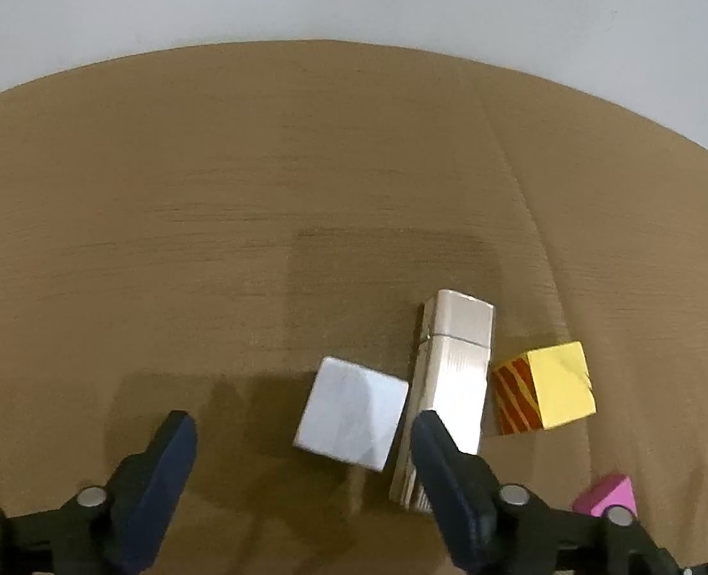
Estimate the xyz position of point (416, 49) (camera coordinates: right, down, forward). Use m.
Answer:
(0.052, -0.180, 0.258)

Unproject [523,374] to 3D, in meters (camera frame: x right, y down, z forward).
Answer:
(0.070, 0.034, 0.148)

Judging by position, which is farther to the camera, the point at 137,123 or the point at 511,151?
the point at 511,151

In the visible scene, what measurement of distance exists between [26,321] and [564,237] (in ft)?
0.97

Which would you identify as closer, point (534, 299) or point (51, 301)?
point (51, 301)

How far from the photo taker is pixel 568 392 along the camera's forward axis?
0.461ft

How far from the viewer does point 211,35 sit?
227mm

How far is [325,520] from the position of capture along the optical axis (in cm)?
13.8

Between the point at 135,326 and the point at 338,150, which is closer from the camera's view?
the point at 135,326

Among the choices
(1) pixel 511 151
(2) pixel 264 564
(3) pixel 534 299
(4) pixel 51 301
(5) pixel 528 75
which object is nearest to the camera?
(2) pixel 264 564

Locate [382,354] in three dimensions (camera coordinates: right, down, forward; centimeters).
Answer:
(1.2, 2.8, 16.7)

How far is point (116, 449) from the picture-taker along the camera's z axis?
0.13 meters

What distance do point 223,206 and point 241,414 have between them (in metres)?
0.10

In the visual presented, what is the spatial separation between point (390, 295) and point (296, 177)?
0.08 meters

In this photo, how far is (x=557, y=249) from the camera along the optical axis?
0.21 meters

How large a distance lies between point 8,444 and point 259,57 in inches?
10.72

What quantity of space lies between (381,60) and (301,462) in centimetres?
25.4

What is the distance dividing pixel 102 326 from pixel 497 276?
0.628 ft

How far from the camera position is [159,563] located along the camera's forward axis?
0.386 ft

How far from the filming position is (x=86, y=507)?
5.9cm

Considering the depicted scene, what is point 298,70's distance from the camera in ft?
0.75

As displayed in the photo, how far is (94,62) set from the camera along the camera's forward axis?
0.21 metres

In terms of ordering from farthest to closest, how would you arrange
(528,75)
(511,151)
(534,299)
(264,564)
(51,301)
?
(528,75)
(511,151)
(534,299)
(51,301)
(264,564)
